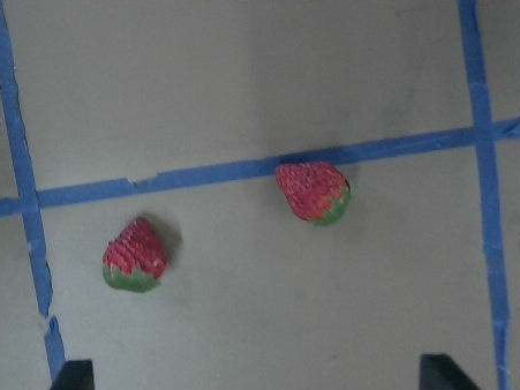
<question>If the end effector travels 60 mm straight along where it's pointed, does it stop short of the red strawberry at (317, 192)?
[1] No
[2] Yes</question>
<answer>[2]</answer>
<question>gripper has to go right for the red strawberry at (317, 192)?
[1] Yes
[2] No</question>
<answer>[1]</answer>
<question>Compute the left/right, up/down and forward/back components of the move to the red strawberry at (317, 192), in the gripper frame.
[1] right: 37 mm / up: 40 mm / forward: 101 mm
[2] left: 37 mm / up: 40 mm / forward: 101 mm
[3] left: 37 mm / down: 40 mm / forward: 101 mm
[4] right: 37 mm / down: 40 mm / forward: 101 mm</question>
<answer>[1]</answer>
